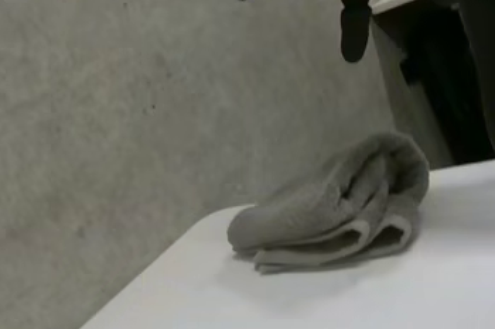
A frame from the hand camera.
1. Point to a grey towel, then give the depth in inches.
(337, 208), 22.4 in
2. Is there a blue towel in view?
no
